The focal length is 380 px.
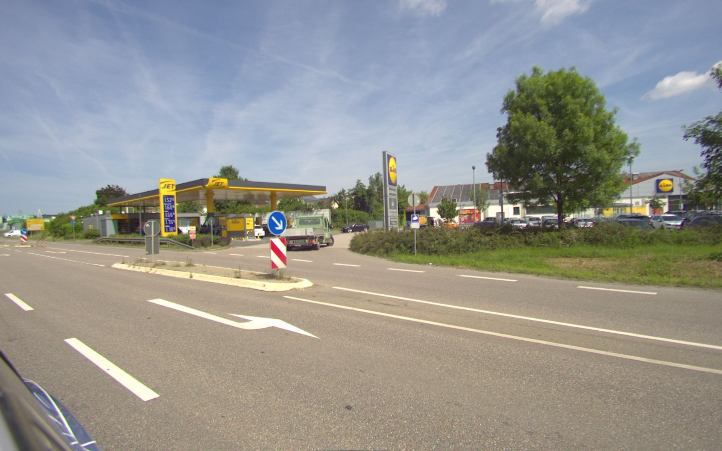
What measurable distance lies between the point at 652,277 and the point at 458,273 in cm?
543

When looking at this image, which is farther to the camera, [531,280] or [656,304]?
[531,280]

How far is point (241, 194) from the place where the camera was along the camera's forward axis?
4119 cm

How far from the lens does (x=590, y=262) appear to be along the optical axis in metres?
13.1

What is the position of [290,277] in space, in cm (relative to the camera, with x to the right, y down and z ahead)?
(-197, 157, 1141)

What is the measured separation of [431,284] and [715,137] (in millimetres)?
16002

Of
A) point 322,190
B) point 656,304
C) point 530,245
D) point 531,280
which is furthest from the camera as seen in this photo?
point 322,190

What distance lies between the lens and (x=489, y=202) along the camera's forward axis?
6260 cm

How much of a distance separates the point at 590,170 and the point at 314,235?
1394 cm

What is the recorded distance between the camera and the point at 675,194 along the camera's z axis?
54.6 m

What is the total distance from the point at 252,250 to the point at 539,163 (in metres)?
19.3

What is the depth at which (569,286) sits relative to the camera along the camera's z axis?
915cm

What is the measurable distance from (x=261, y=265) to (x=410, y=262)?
6.25 m

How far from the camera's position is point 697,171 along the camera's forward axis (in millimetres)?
30380

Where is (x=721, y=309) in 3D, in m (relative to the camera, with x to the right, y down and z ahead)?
(6.16, 1.39, 6.31)

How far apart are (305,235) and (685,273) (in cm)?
1662

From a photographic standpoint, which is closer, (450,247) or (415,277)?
(415,277)

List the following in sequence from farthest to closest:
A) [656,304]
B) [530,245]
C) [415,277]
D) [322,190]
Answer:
[322,190] → [530,245] → [415,277] → [656,304]

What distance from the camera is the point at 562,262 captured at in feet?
44.4

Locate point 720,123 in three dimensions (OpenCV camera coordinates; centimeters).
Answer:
(1627, -436, 1671)

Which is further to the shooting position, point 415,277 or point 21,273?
point 21,273

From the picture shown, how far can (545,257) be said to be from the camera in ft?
47.1

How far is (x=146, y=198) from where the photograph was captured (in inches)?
1738
